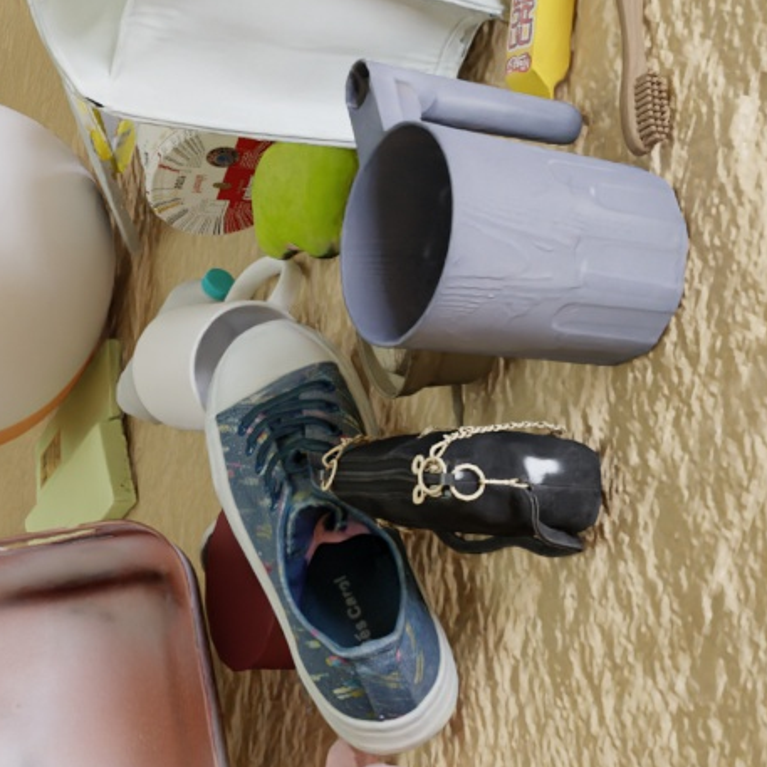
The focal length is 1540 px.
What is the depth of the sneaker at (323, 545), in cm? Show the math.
Edge pixels: (244, 331), (402, 752)
Physical size parallel to the image plane: about 20.8 cm
Apparent size = sqrt((402 - 244)^2 + (752 - 331)^2) = 450 px
Depth = focal length * physical size / apparent size = 1540 * 20.8 / 450 = 71.2 cm
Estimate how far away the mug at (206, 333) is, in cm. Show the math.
Edge pixels: (275, 258), (140, 419)
Physical size parallel to the image plane: about 11.9 cm
Apparent size = sqrt((275 - 140)^2 + (419 - 258)^2) = 210 px
Depth = focal length * physical size / apparent size = 1540 * 11.9 / 210 = 87.3 cm
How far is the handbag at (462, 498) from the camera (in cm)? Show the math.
Edge pixels: (320, 480), (604, 493)
Physical size parallel to the image plane: about 11.5 cm
Apparent size = sqrt((604 - 320)^2 + (493 - 480)^2) = 284 px
Depth = focal length * physical size / apparent size = 1540 * 11.5 / 284 = 62.4 cm
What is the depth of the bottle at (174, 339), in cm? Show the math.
Edge pixels: (215, 267), (178, 428)
Physical size parallel to the image plane: about 10.3 cm
Apparent size = sqrt((215 - 178)^2 + (428 - 267)^2) = 165 px
Depth = focal length * physical size / apparent size = 1540 * 10.3 / 165 = 96.1 cm
